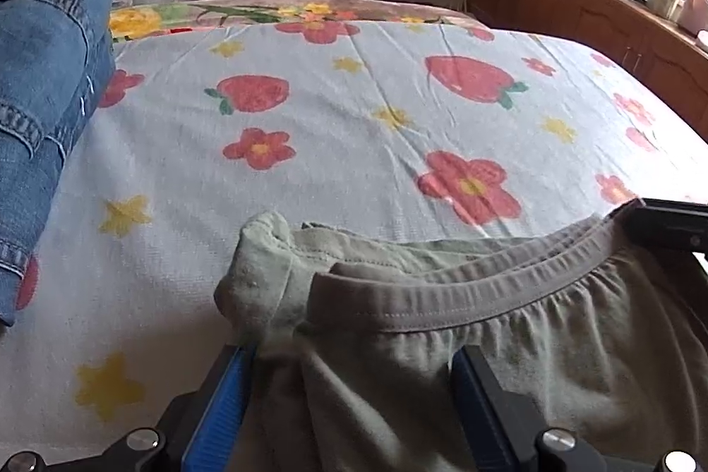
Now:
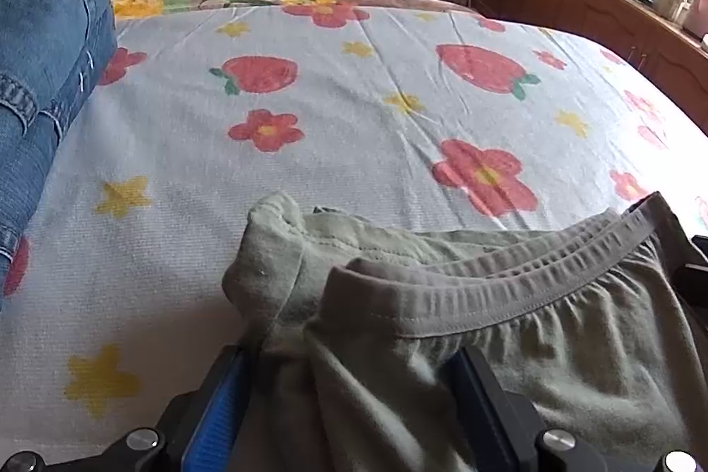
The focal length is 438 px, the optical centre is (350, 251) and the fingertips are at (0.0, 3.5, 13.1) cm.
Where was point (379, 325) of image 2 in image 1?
[361, 323]
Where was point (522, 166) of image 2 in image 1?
[507, 175]
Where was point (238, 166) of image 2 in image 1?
[233, 183]
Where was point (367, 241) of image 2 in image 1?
[352, 254]
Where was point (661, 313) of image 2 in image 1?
[643, 313]
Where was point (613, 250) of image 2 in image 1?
[594, 254]
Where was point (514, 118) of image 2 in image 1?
[500, 128]
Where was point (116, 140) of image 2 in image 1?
[117, 160]
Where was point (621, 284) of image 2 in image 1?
[601, 286]
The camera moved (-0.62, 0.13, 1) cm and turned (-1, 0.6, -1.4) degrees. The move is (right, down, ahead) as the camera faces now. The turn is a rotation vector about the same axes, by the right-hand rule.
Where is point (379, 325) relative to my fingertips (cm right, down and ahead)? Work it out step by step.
Same point in image 1: (361, 323)
Lens distortion: small
Without the rotation = (361, 323) rotated by (1, -0.6, 1.4) degrees = (355, 315)
Shift in x = 355 − 379 = -24 px
Pixels from centre = 355 − 350 = 5 px
Depth = (focal length × move right − pixels from centre × move ahead) ÷ shift = (438 × (-0.62) − 5 × 1) ÷ (-24) = (-271.56 − 5) ÷ (-24) = -276.56 ÷ (-24) = 11.5 cm
Right of the camera = (x − centre x) × depth ÷ focal length = (379 − 350) × 11.5 ÷ 438 = 0.8 cm
Down from the camera = (y − centre y) × depth ÷ focal length = (325 − 251) × 11.5 ÷ 438 = 1.9 cm
From the fingertips = (right, down, depth) − fingertips = (0.8, 1.9, 11.5) − (0.0, 3.5, 13.1) = (0.8, -1.6, -1.6) cm
Between the fingers? no
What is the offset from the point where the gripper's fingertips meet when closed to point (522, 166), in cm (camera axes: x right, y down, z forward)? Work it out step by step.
Same point in image 1: (507, 175)
Lens distortion: too large to triangulate
Depth ≈ 20.9 cm
Right of the camera ≈ 8.8 cm
Down from the camera ≈ -4.4 cm
From the fingertips = (right, down, depth) − fingertips = (8.8, -4.4, 20.9) − (0.0, 3.5, 13.1) = (8.8, -7.9, 7.8) cm
Between the fingers? no
